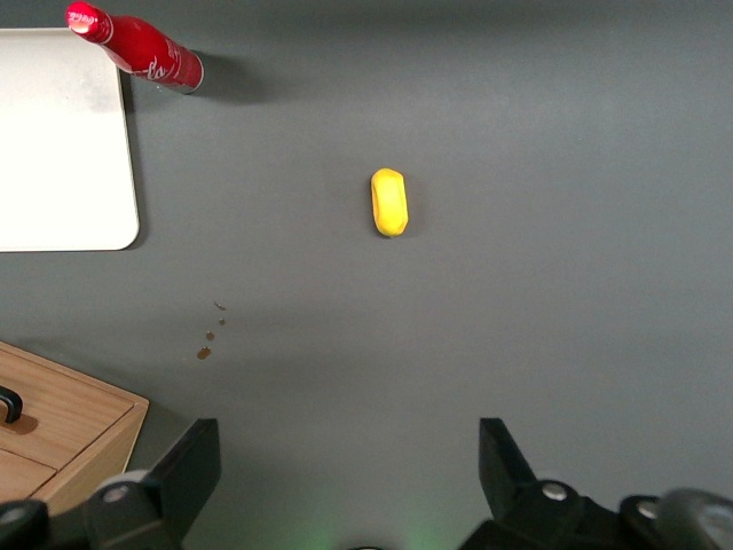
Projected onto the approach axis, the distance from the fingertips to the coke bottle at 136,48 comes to 287 millimeters.
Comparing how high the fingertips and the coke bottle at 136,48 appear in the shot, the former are lower.
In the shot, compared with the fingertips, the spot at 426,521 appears lower.
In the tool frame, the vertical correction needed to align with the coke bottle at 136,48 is 232 millimeters up.
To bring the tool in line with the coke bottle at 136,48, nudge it left.
